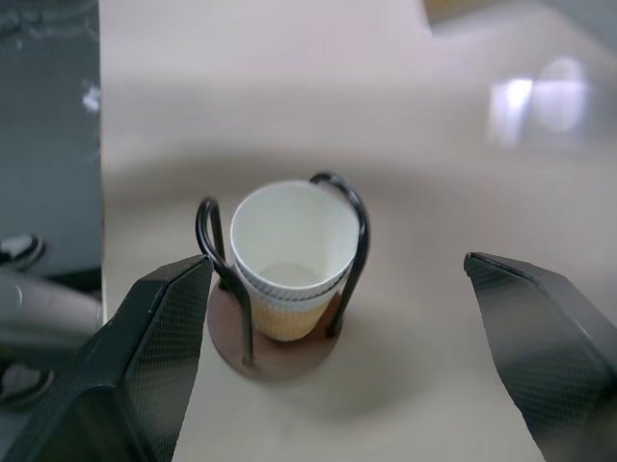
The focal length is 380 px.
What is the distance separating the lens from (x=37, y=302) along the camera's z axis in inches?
17.28

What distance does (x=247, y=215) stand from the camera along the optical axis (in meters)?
0.21

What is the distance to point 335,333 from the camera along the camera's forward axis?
289 millimetres

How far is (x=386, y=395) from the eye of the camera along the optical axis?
0.28m

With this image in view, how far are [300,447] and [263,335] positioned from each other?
7.9 cm

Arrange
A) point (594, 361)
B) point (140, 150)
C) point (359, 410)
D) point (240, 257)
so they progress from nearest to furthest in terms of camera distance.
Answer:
point (594, 361) → point (240, 257) → point (359, 410) → point (140, 150)

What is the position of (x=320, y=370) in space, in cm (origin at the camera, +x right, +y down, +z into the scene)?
(1.1, 10.2, 28.1)

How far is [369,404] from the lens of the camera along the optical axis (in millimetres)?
271

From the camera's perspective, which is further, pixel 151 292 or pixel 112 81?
pixel 112 81

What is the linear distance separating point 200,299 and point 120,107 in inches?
16.12

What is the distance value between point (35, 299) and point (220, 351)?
30.0 centimetres

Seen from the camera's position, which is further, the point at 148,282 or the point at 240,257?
the point at 240,257

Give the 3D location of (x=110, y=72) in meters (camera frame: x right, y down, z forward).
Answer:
(-0.237, -0.194, 0.458)

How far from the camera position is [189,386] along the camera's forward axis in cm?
8.3

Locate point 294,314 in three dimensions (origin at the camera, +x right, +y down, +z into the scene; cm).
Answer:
(-0.6, 4.9, 22.9)

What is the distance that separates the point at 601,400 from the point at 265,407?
23.5 cm

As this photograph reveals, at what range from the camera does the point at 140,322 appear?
2.59 inches

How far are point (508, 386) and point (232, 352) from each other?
22.3cm

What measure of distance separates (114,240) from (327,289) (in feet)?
0.71

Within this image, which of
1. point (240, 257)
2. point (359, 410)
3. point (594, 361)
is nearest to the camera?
point (594, 361)

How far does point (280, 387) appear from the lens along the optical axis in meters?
0.27

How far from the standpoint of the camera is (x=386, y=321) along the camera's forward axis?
30.6cm

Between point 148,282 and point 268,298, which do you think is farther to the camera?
point 268,298
